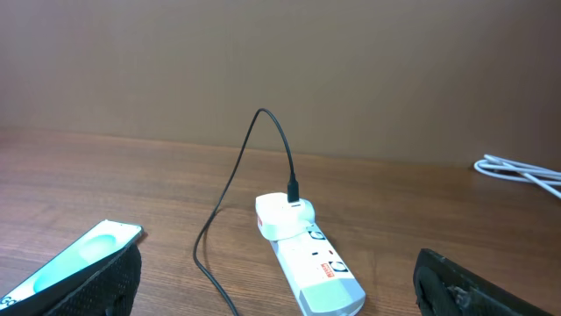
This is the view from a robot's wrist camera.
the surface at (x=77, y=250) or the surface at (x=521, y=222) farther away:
The surface at (x=521, y=222)
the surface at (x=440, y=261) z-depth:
8.2 cm
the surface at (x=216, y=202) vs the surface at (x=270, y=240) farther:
The surface at (x=216, y=202)
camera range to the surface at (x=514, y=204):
47.9 cm
